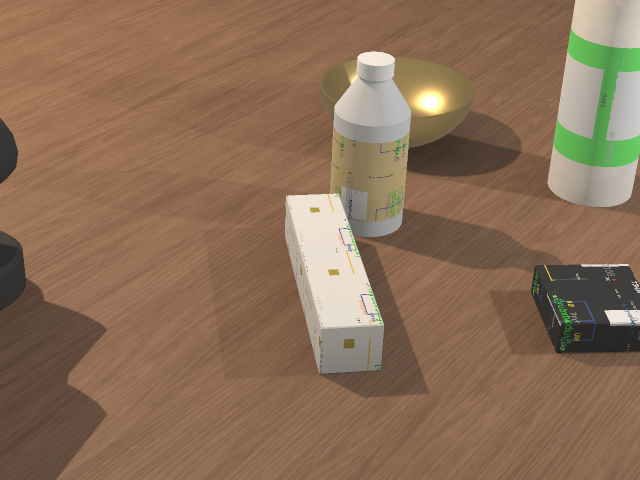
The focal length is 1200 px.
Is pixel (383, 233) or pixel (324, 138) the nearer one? Pixel (383, 233) is nearer the lens.
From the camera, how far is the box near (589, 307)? It's roughly 87.7 cm from the lens.
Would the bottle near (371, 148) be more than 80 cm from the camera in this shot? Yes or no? yes
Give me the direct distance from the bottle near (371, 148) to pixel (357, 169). Somewhere around 2.3 cm.
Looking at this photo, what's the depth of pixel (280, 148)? I'd estimate 114.1 cm.
